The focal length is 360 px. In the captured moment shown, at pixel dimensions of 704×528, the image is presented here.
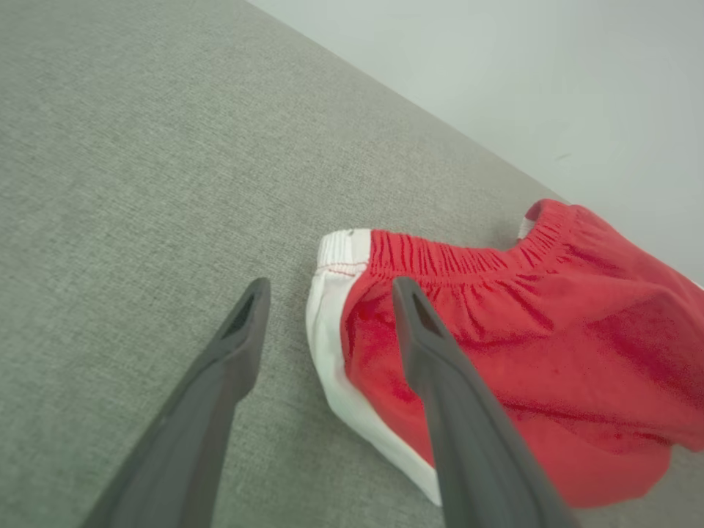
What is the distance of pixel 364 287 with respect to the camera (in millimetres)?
142

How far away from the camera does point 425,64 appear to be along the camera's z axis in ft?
1.609

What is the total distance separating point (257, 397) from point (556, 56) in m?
0.542

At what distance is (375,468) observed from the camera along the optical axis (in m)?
0.128

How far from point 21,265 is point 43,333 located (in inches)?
1.07

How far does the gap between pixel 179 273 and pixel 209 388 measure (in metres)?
0.076

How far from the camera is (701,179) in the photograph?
0.522m

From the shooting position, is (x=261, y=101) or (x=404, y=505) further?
(x=261, y=101)

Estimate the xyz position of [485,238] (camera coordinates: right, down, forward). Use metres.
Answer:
(0.087, -0.016, 0.239)

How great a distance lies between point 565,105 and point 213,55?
18.36 inches

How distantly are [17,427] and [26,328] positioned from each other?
0.031 metres

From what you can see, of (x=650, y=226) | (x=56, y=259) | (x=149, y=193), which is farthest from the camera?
(x=650, y=226)

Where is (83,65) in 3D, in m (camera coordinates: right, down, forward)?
(-0.139, -0.104, 0.174)

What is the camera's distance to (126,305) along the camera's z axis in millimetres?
120

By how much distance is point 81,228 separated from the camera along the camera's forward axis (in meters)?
0.127

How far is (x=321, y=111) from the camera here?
0.814 ft

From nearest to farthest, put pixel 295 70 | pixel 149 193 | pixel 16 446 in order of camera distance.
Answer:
1. pixel 16 446
2. pixel 149 193
3. pixel 295 70

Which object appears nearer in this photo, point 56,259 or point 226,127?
point 56,259

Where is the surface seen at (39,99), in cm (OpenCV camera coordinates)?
(-14.3, -7.6, 15.0)

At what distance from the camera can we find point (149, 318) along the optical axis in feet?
0.396

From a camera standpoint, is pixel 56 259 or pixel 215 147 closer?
pixel 56 259

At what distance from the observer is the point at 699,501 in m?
0.199

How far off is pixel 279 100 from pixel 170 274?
5.89 inches
